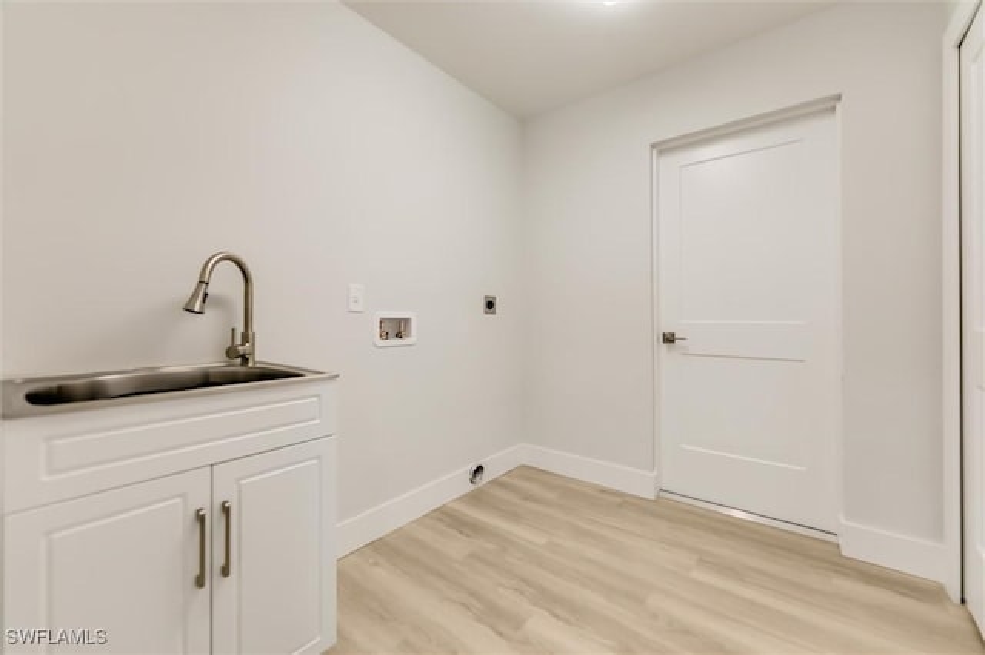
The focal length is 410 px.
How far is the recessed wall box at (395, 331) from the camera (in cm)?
211.2
